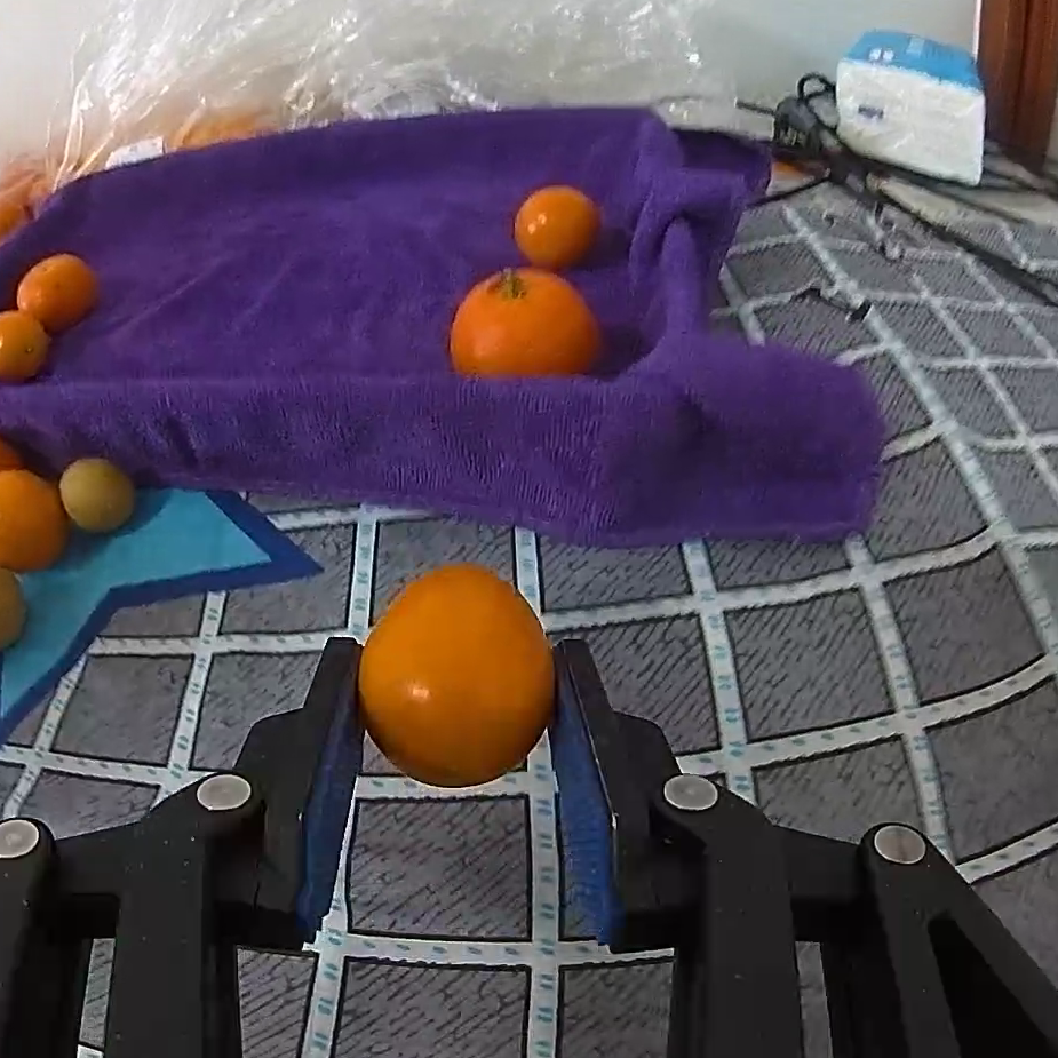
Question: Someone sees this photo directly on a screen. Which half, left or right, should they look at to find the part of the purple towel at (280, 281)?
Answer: left

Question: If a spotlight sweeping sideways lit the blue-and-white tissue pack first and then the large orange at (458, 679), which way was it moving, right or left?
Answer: left

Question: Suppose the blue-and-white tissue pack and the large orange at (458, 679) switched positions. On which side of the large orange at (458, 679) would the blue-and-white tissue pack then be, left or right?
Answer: left

